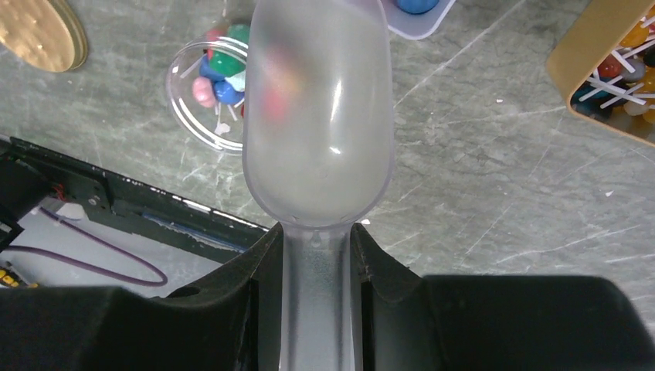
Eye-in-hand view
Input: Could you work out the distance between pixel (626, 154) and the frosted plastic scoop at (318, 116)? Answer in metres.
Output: ~0.260 metres
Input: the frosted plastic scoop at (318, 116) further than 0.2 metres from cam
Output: Nope
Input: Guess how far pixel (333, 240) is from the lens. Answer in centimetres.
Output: The depth is 12.3 centimetres.
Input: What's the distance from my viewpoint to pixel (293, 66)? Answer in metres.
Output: 0.126 metres.
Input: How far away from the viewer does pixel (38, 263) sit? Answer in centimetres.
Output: It's 66.3 centimetres away.
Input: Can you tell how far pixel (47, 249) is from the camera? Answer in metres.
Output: Roughly 0.599 metres.
